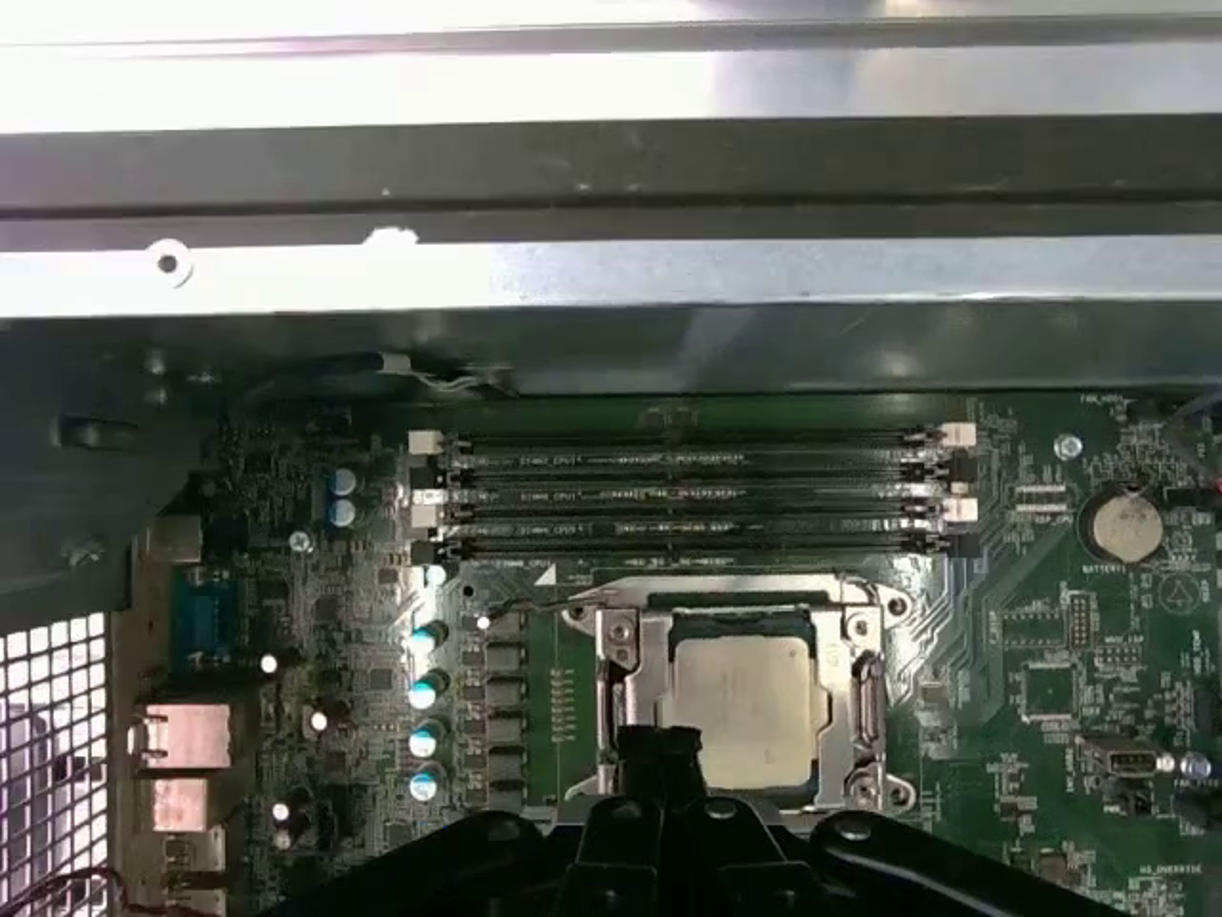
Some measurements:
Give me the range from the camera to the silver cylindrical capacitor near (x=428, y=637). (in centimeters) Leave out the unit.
21.5
